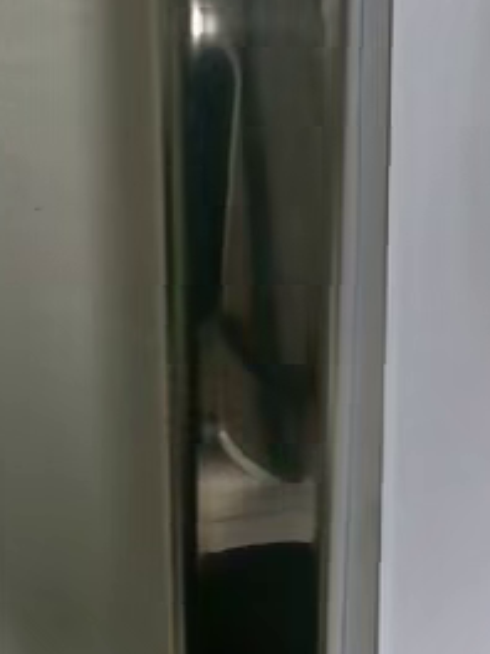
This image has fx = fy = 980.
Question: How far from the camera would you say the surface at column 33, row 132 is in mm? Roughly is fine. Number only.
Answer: 100

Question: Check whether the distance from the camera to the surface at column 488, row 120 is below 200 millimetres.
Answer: Yes.

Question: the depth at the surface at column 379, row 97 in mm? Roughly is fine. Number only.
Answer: 103

